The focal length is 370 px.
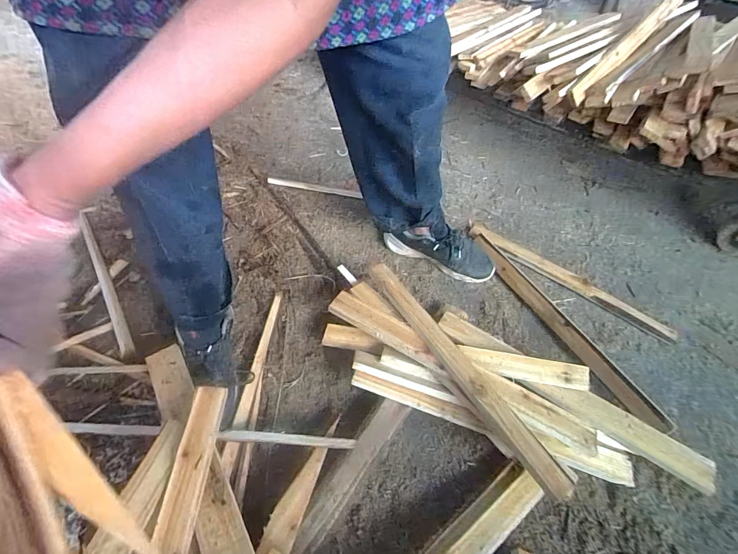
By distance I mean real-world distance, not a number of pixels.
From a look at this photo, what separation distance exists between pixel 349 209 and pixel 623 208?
2.558 feet

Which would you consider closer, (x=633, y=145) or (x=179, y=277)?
(x=179, y=277)

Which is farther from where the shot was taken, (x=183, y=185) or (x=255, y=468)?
(x=255, y=468)

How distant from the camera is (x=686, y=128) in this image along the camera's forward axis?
72.5 cm

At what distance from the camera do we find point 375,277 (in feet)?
2.522

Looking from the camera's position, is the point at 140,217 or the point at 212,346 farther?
the point at 212,346

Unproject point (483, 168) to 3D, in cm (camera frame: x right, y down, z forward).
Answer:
(36.6, -34.5, 116.6)

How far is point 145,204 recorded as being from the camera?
0.509 meters

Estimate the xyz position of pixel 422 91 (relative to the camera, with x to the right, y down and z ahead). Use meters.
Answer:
(0.080, -0.281, 0.555)

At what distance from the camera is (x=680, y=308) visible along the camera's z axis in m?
0.852

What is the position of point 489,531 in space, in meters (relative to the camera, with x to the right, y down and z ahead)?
(0.172, 0.364, 0.525)

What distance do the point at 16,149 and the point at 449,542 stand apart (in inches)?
60.01

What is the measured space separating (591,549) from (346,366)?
0.478 meters

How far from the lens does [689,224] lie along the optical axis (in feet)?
3.023

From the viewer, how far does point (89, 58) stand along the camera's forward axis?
1.246 feet

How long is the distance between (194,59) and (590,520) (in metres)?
0.776

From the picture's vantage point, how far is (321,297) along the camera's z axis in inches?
33.09

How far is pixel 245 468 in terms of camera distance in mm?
591

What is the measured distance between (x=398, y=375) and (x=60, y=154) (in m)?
0.548

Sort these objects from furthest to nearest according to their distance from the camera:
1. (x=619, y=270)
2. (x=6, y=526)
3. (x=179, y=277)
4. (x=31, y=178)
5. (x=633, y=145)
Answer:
(x=619, y=270) → (x=633, y=145) → (x=179, y=277) → (x=6, y=526) → (x=31, y=178)

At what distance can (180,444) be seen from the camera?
48.6 centimetres

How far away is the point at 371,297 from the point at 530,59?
0.768m

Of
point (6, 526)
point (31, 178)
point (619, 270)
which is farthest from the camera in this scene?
point (619, 270)
